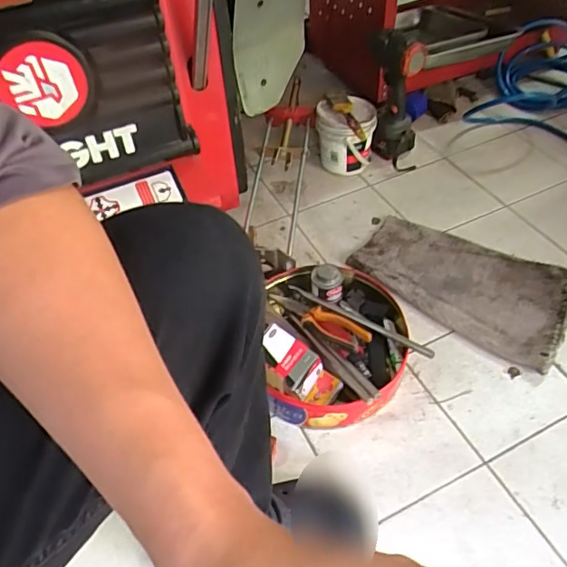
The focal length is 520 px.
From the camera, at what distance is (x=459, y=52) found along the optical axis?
123.7 centimetres

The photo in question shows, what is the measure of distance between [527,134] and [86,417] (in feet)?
4.160

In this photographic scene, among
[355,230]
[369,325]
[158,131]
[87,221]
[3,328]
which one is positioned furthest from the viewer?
[355,230]

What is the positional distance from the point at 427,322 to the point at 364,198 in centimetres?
35.3

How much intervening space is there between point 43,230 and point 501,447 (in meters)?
0.689

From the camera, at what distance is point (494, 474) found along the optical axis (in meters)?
0.698

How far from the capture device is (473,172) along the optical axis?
1.157 metres

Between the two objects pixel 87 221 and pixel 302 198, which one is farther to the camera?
pixel 302 198

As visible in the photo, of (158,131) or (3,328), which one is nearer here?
(3,328)

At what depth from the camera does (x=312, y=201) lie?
1.101 meters

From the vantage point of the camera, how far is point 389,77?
1.077 metres

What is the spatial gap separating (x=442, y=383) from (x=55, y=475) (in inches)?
24.78

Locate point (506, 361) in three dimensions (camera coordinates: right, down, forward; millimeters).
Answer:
(350, 123, 810)

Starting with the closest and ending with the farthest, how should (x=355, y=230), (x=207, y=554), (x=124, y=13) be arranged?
(x=207, y=554), (x=124, y=13), (x=355, y=230)

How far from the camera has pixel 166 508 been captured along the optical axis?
17.5cm

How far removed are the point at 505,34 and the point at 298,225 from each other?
72.1 centimetres

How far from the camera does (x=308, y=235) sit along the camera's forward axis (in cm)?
102.6

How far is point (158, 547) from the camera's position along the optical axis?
17.4 centimetres

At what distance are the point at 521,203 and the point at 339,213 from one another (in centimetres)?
38.4

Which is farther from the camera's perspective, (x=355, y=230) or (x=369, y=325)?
(x=355, y=230)

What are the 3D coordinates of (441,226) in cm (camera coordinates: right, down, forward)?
(31.8, -11.4, 103.9)

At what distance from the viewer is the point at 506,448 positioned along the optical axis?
2.374 ft

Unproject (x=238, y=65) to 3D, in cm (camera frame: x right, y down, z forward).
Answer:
(-7.9, -38.4, 91.1)
